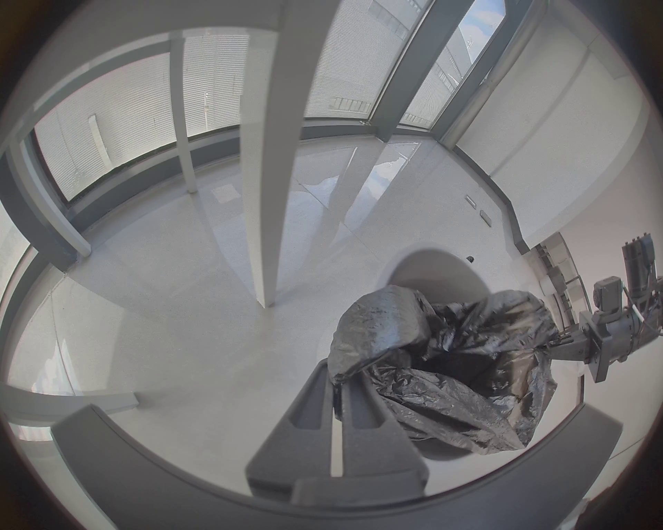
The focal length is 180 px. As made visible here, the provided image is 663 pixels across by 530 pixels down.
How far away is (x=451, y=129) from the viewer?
5.521 feet
